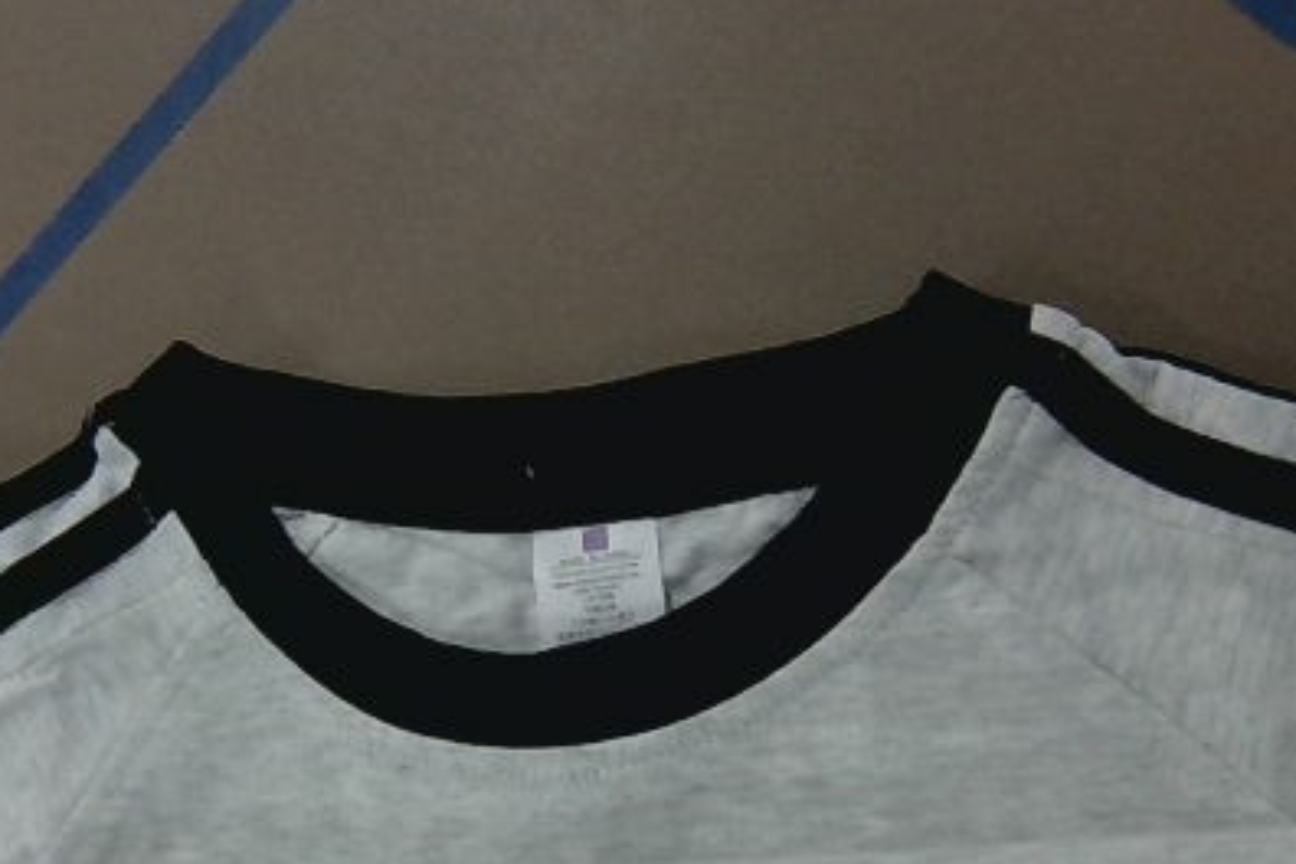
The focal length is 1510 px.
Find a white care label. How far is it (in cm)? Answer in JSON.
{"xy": [594, 574], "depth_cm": 30.6}
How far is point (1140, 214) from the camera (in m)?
0.290
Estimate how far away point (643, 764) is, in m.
0.298
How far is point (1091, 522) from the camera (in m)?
0.285
